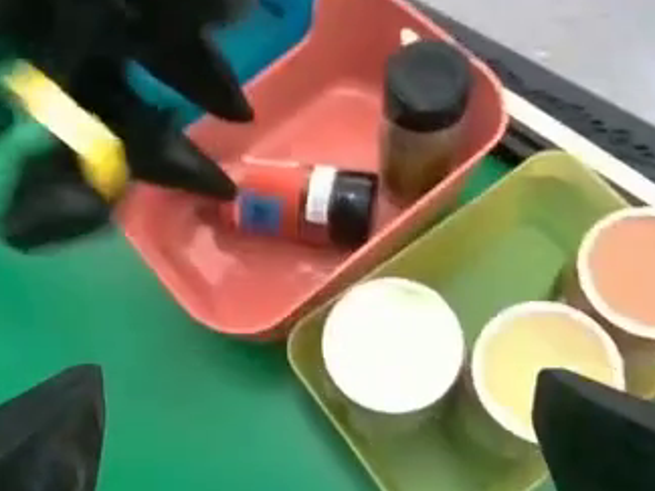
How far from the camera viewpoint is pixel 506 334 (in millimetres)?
276

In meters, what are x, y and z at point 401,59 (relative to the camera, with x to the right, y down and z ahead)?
(0.036, -0.093, 0.340)

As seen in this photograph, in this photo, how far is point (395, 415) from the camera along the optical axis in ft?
0.877

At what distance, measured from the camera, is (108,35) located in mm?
239

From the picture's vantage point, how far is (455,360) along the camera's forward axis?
272 millimetres

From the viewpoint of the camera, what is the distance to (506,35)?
4.991 ft

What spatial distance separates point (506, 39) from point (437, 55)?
1279mm

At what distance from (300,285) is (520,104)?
0.190 m

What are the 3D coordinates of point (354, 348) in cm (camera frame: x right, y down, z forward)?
(1.1, 4.4, 27.8)

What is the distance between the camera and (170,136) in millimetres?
265

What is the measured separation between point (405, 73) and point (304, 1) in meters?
0.113

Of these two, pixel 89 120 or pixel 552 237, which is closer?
pixel 89 120

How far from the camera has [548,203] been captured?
0.387 m

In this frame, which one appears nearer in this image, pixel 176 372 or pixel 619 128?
pixel 176 372

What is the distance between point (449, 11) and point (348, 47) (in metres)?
1.229

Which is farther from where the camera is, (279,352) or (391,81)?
(279,352)

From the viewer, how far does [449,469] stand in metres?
0.356

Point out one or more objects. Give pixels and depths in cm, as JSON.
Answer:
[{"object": "orange tray", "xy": [215, 287], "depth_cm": 41.0}]
